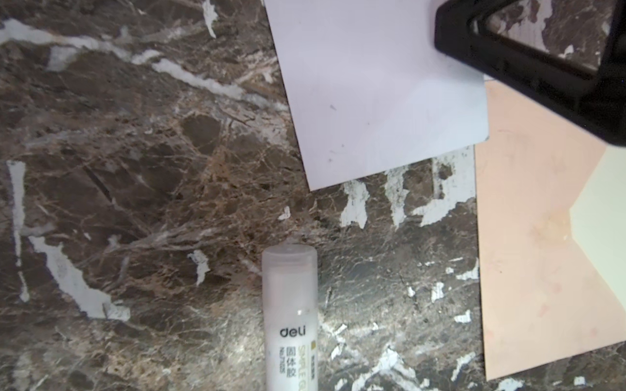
Weighing the spot at (x=88, y=368) against the spot at (x=496, y=151) for camera distance, the nearer is the spot at (x=88, y=368).
Measured from the camera, the closer of the spot at (x=54, y=7) and the spot at (x=414, y=315) is the spot at (x=54, y=7).
The nearer to the camera, of the spot at (x=531, y=212) and the spot at (x=176, y=82), is the spot at (x=176, y=82).
The distance from the camera to the spot at (x=171, y=257) is 15.5 centimetres.
The direct distance between the spot at (x=176, y=82) and the spot at (x=171, y=257) works out to 7.4 centimetres.
